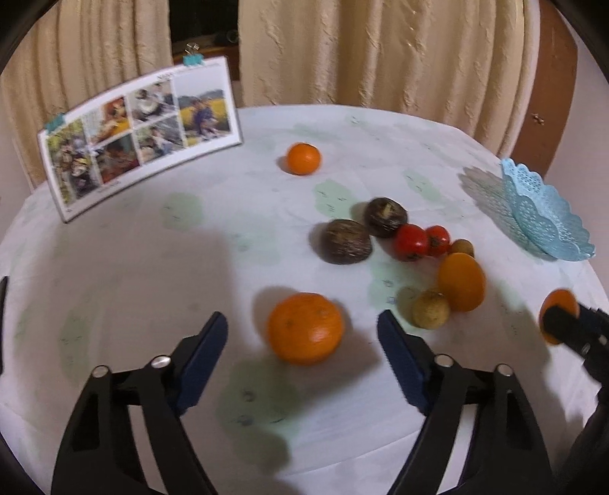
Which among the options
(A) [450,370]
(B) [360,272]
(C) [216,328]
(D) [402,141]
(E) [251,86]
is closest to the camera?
(A) [450,370]

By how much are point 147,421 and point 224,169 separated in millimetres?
266

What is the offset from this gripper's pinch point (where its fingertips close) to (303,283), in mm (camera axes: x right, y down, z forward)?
(1, -13, 29)

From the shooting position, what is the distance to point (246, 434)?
93mm

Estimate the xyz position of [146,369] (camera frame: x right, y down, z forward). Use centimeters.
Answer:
(-5.6, 4.2, 6.2)

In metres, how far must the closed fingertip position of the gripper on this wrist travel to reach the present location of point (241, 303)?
0.042

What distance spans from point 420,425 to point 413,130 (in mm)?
498

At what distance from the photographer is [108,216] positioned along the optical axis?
0.665ft

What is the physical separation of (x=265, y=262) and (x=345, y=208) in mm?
95

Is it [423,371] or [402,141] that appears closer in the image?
[423,371]

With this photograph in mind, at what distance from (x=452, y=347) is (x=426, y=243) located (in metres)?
0.081

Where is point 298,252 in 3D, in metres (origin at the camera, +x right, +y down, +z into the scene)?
(-0.003, 0.001, 0.177)

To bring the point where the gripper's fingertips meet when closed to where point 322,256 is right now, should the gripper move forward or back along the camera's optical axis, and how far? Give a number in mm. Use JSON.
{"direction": "forward", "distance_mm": 45}

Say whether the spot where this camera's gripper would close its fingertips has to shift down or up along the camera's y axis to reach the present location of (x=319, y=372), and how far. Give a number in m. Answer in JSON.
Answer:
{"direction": "down", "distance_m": 0.033}

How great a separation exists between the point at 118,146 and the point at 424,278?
36.8 cm

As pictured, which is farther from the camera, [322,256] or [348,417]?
[322,256]

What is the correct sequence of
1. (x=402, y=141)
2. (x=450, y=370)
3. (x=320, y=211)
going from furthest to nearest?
(x=402, y=141) → (x=320, y=211) → (x=450, y=370)

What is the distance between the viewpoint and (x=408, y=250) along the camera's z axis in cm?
16.4

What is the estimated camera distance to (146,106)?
20.6 cm

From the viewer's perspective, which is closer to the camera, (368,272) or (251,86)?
(368,272)

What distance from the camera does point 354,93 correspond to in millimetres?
543

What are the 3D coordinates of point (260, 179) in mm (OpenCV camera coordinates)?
(-46, -77, 243)

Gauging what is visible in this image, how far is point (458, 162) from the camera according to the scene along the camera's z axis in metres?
0.323

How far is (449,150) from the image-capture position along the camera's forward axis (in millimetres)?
356

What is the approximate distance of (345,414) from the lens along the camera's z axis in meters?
0.103

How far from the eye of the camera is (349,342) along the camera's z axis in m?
0.132

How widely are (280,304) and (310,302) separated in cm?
1.6
